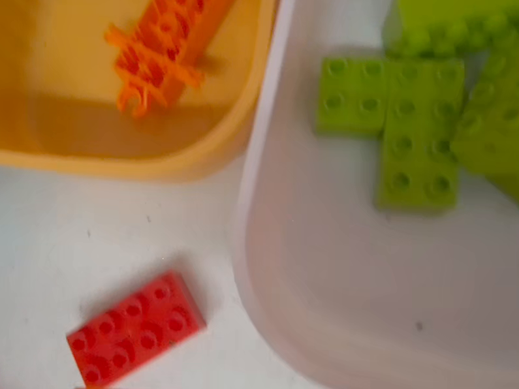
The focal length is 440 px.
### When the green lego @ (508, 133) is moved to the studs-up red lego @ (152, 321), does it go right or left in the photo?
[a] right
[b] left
[b]

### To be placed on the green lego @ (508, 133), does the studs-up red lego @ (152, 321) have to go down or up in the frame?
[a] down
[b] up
[b]

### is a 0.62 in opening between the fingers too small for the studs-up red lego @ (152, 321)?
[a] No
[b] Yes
[b]

